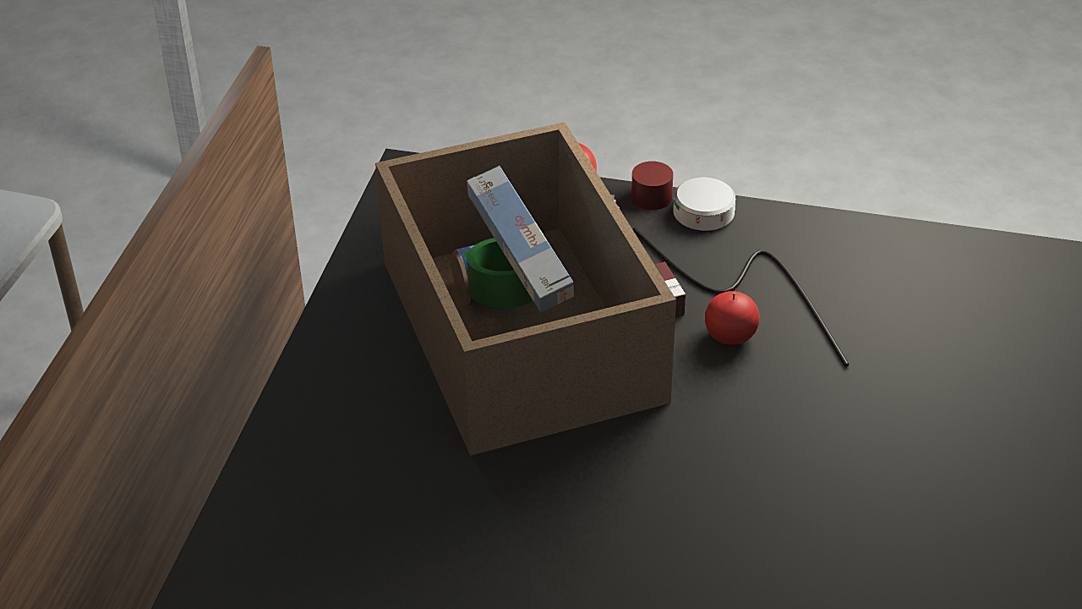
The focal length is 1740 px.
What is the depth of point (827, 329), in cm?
223.9
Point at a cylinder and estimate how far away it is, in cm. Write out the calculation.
Pixel: (652, 185)
Opposite edges: (652, 161), (652, 209)
Apparent size = 209 - 161 = 48 px
True size ≈ 6.8 cm
Depth = focal length × true size / apparent size = 1740 × 6.8 / 48 = 246.5 cm
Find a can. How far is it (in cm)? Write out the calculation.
Pixel: (704, 204)
Opposite edges: (674, 204), (734, 204)
Apparent size = 734 - 674 = 60 px
True size ≈ 8.3 cm
Depth = focal length × true size / apparent size = 1740 × 8.3 / 60 = 240.7 cm
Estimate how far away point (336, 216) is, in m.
3.530
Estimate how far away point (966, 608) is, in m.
1.906
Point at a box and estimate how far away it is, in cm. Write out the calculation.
Pixel: (520, 238)
Opposite edges: (502, 249), (537, 227)
Apparent size = √((537 - 502)² + (249 - 227)²) = 41 px
True size ≈ 5.1 cm
Depth = focal length × true size / apparent size = 1740 × 5.1 / 41 = 216.4 cm
